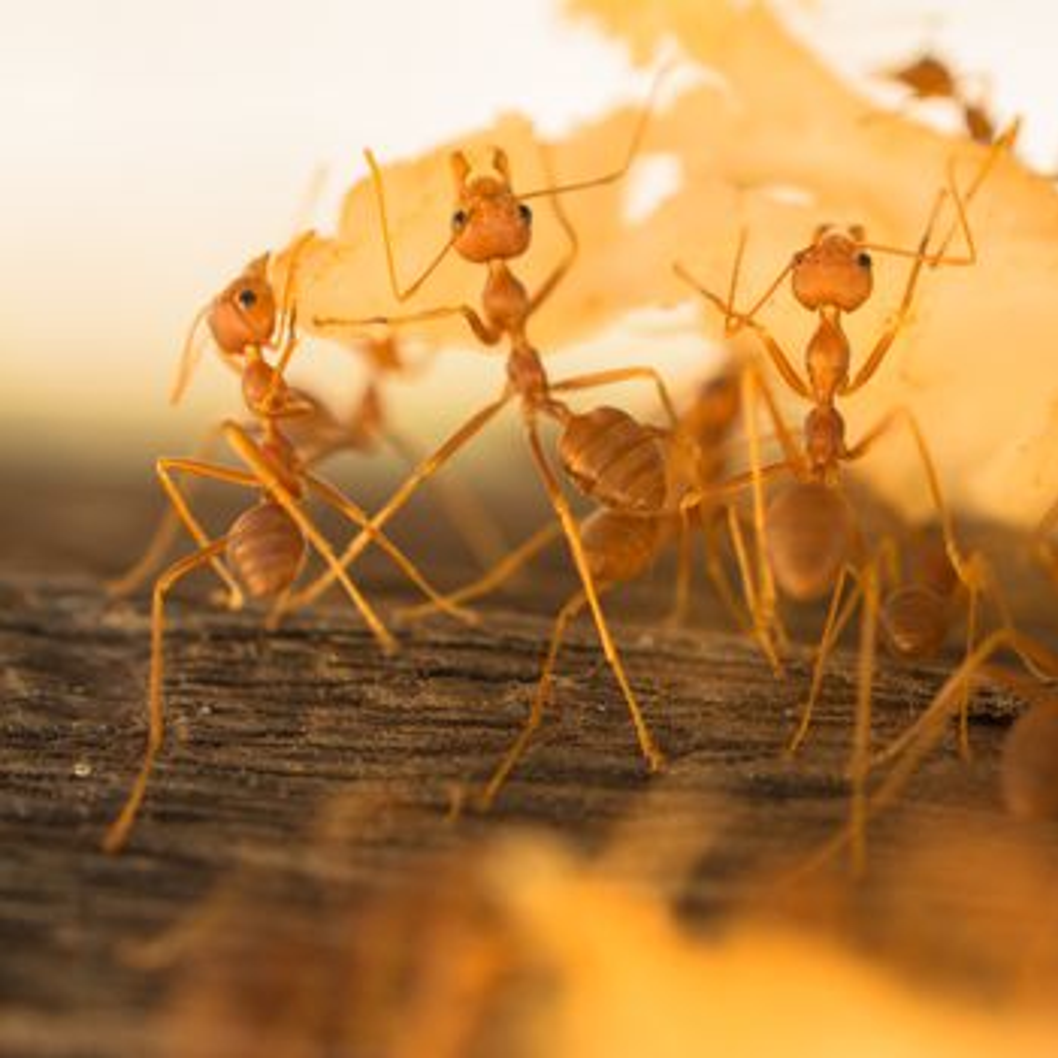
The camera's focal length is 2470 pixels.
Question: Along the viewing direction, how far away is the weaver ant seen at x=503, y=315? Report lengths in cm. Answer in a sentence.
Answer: From where the picture was taken, the weaver ant seen at x=503, y=315 is about 4.9 cm away.

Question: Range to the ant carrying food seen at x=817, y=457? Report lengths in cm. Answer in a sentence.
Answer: Seen from the camera, the ant carrying food seen at x=817, y=457 lies at a depth of 4.7 cm.

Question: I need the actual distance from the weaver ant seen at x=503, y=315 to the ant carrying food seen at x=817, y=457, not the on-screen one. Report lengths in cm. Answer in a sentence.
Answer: The direct distance between the weaver ant seen at x=503, y=315 and the ant carrying food seen at x=817, y=457 works out to 0.7 cm.

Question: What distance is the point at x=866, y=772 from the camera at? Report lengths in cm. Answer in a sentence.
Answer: In camera coordinates, the point at x=866, y=772 has a depth of 3.9 cm.

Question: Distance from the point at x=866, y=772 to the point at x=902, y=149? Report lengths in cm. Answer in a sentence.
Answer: The real-world distance between the point at x=902, y=149 and the point at x=866, y=772 is approximately 1.4 cm.

